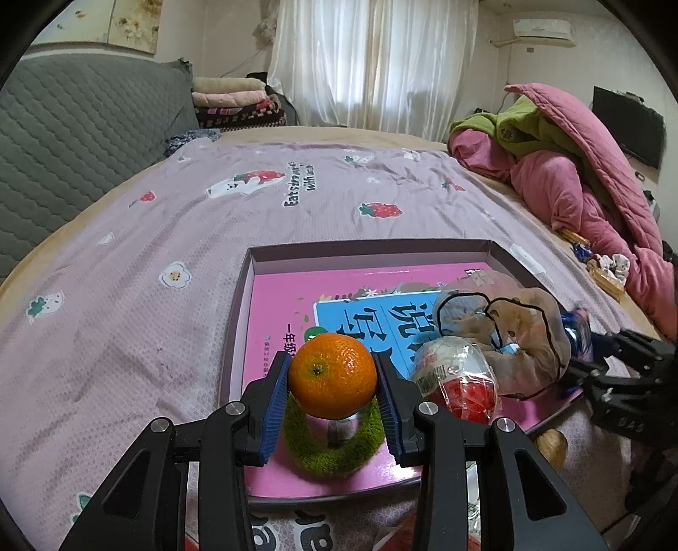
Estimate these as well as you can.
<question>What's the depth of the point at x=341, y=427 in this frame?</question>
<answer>That's 14.1 cm.</answer>
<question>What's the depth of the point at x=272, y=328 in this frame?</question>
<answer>That's 20.9 cm.</answer>
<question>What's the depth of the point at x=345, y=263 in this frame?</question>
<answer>That's 27.7 cm.</answer>
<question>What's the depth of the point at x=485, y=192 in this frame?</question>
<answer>That's 54.1 cm.</answer>
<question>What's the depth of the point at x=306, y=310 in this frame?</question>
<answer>That's 22.8 cm.</answer>
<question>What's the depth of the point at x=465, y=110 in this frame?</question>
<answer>That's 224.3 cm.</answer>
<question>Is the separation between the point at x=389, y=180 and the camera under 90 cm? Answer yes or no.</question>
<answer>yes</answer>
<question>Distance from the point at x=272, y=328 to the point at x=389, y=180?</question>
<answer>My estimate is 45.4 cm.</answer>
